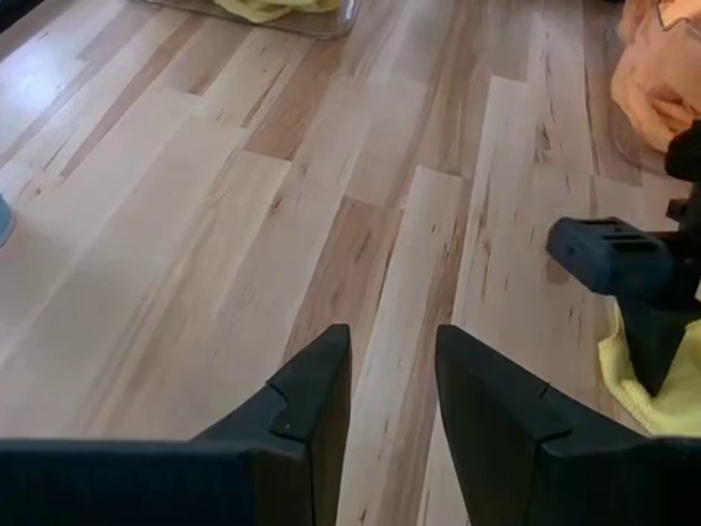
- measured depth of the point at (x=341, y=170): 348 mm
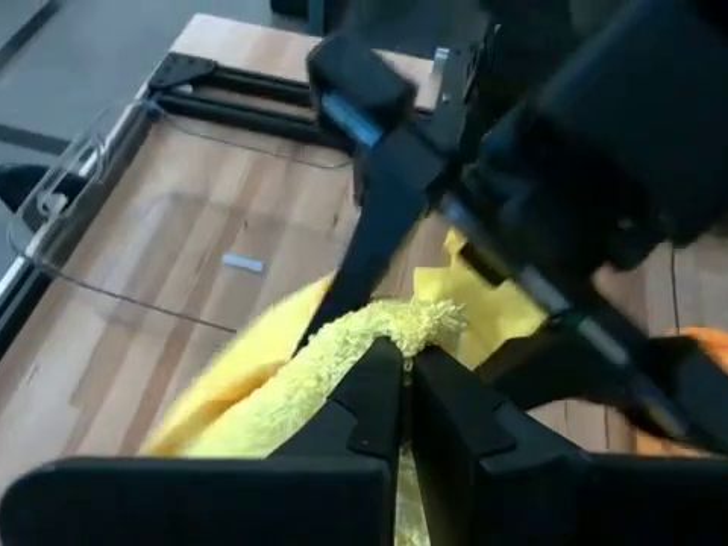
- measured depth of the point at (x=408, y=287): 455 mm
